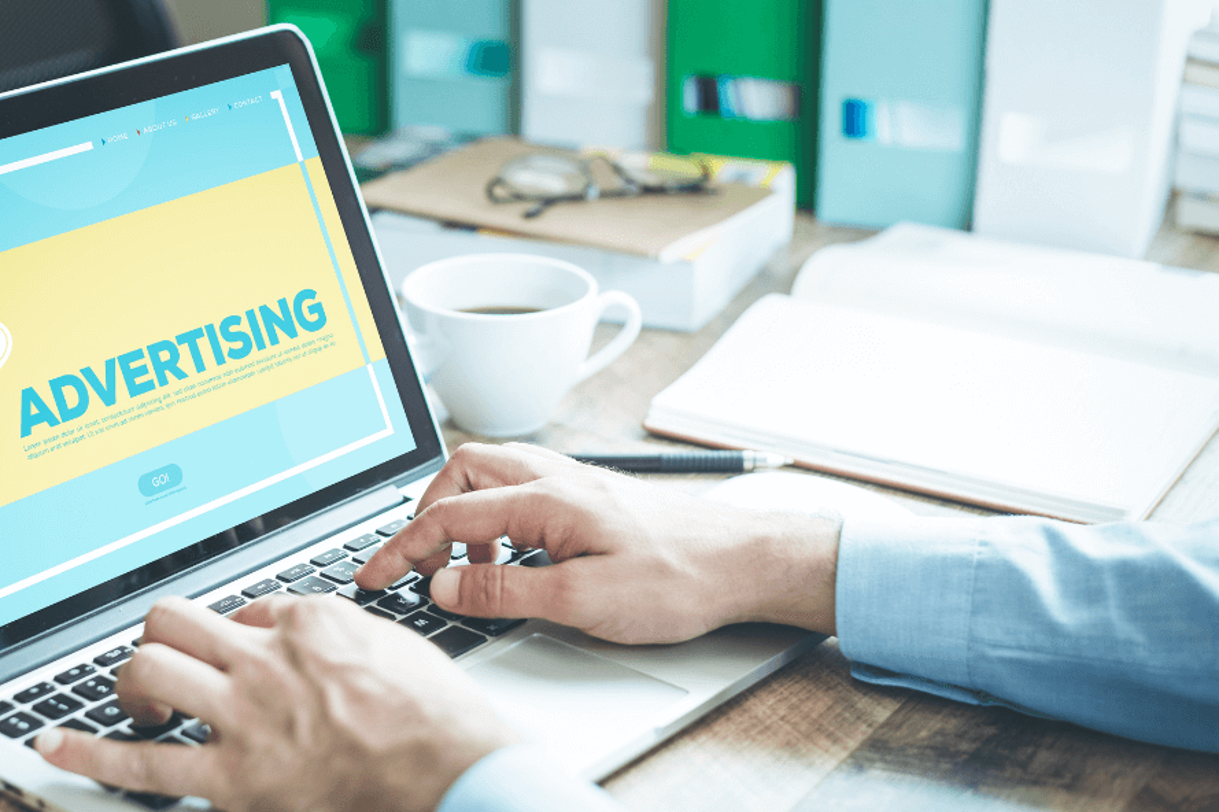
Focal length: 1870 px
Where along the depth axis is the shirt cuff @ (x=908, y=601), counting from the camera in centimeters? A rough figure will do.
Approximately 76 centimetres.
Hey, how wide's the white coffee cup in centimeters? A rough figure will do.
Approximately 11 centimetres.
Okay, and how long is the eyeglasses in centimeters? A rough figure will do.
Approximately 13 centimetres.
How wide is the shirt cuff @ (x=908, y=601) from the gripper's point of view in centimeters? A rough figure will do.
Approximately 7 centimetres.
